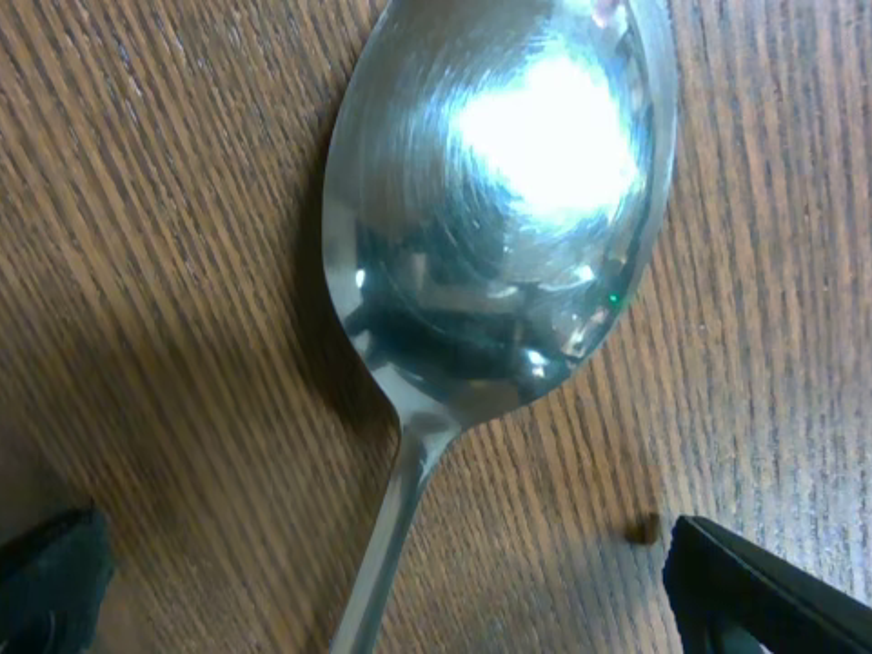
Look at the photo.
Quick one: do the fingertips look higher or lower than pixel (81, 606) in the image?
Higher.
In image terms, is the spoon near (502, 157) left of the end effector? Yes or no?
No.
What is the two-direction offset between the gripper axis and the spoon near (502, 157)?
0.6 inches to the right, 2.3 inches up.
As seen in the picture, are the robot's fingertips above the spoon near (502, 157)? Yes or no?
No.
